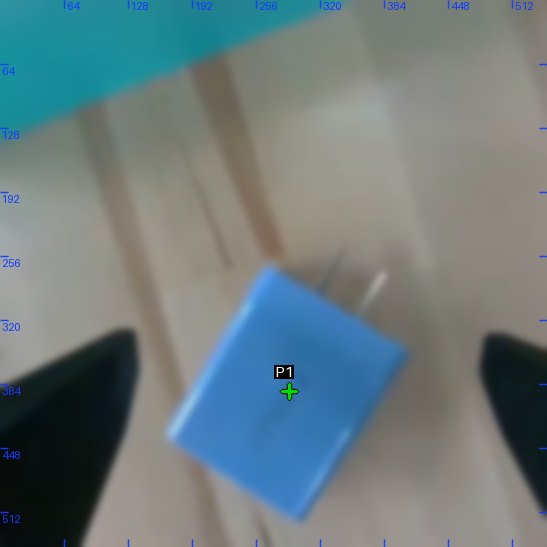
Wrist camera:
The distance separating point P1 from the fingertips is 2 cm.
